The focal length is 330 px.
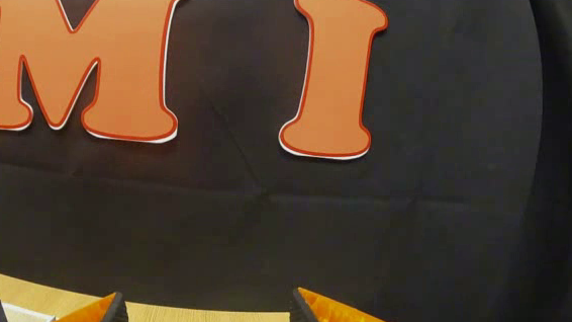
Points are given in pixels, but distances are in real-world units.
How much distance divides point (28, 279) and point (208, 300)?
41.3 centimetres

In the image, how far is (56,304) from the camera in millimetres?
474

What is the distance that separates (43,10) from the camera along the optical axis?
363 millimetres

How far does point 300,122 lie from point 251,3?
0.23m

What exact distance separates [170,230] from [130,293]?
206 mm

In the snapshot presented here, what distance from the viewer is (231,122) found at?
1.621ft

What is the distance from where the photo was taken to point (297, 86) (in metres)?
0.51

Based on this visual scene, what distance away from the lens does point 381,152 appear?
1.882 ft

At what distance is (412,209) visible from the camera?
0.62 metres

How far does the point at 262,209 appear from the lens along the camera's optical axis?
0.55 m

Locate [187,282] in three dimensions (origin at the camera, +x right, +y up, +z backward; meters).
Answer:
(-0.179, -0.268, -0.568)

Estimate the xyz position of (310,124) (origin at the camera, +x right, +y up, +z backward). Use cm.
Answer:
(4.2, 6.7, -52.7)

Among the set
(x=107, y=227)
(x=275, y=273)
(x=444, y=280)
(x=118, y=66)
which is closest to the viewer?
(x=118, y=66)

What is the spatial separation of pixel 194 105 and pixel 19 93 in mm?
303

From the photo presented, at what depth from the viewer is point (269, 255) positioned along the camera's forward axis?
0.58 meters

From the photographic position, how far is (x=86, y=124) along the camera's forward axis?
0.43 metres

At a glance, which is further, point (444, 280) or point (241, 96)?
point (444, 280)

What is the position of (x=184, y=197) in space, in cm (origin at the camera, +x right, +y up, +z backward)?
(-16.6, -7.0, -51.3)

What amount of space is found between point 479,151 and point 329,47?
0.43 m

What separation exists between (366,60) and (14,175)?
672mm

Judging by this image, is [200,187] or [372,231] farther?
[372,231]

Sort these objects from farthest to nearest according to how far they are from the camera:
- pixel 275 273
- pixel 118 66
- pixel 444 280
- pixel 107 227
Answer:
pixel 444 280 > pixel 275 273 > pixel 107 227 > pixel 118 66
